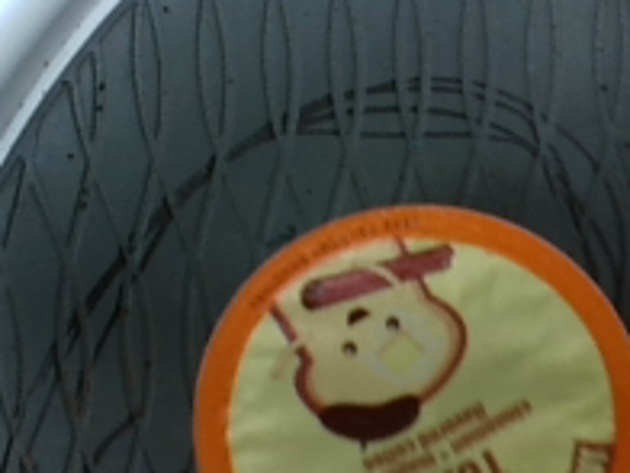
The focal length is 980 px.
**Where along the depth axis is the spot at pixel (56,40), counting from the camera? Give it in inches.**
About 5.7 inches from the camera.

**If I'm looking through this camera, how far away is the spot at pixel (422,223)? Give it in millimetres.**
109 millimetres.

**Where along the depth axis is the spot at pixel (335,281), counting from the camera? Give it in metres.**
The depth is 0.109 metres.

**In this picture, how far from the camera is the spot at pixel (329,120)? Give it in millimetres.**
151 millimetres, roughly.

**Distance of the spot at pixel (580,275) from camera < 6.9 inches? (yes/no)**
Yes

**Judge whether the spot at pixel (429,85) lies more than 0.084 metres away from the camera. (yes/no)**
Yes

